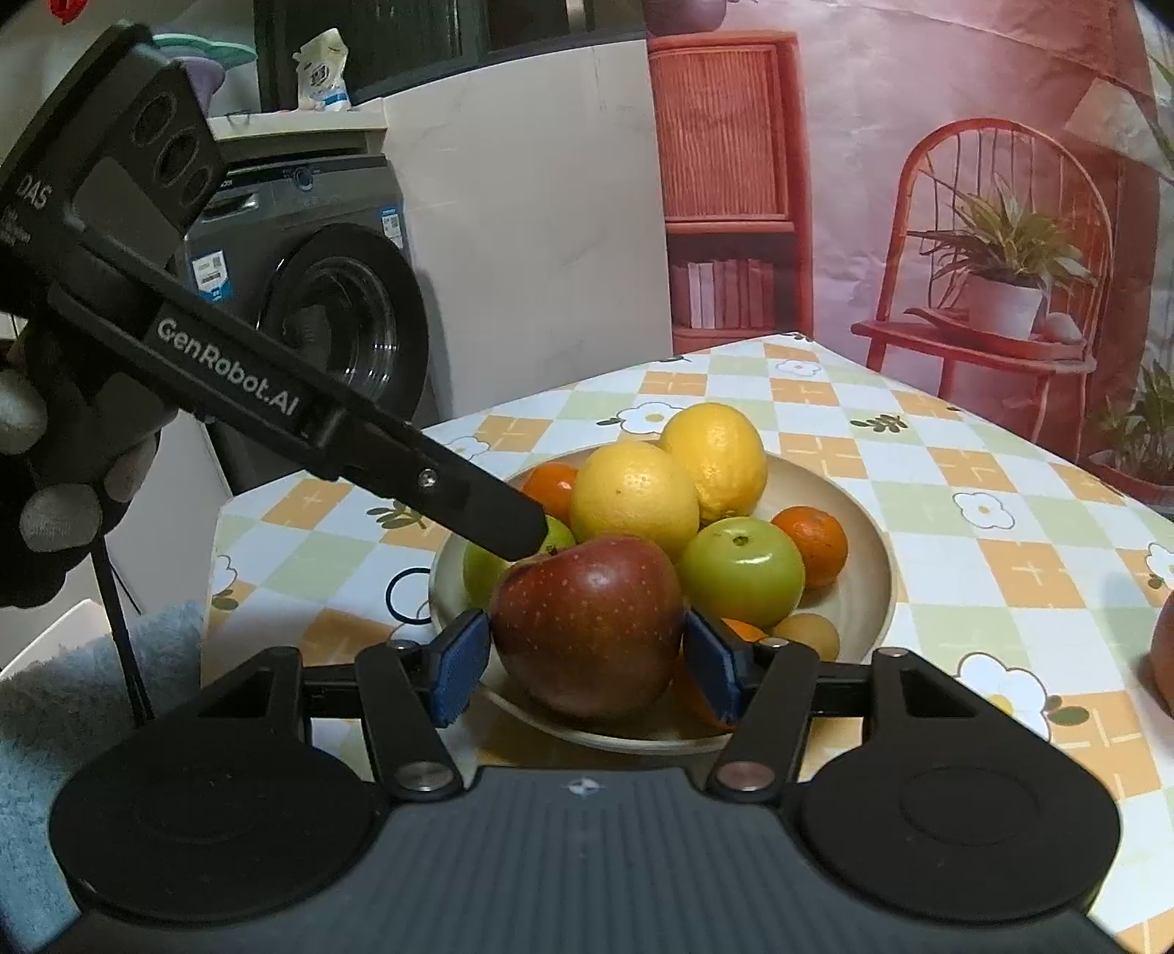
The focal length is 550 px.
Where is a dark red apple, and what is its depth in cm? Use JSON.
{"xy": [585, 624], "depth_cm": 12.1}
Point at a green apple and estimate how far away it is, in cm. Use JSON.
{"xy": [739, 568], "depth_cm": 18.2}
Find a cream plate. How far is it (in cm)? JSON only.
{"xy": [858, 601], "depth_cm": 19.9}
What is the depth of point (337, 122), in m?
0.865
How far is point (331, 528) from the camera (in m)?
0.308
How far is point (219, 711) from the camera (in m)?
0.064
